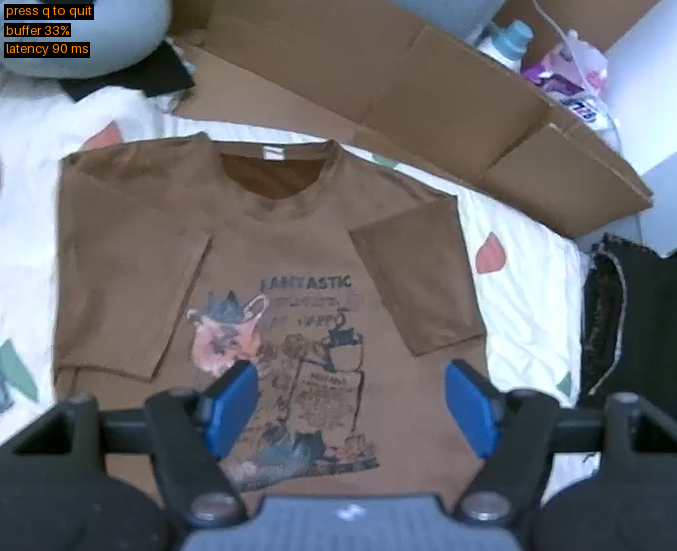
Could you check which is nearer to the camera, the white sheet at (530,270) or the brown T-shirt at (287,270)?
the brown T-shirt
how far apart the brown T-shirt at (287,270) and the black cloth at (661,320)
~599 mm
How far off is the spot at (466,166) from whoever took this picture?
~692 mm
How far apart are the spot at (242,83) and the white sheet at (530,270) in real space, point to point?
~529 mm
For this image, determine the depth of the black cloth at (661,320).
~620 mm
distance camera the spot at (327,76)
~634 mm
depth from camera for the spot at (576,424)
~87 mm
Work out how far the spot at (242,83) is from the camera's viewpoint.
~643 mm
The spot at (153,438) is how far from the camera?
~79 mm
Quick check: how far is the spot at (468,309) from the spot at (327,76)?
~390 mm
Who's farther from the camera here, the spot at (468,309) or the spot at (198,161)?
the spot at (468,309)
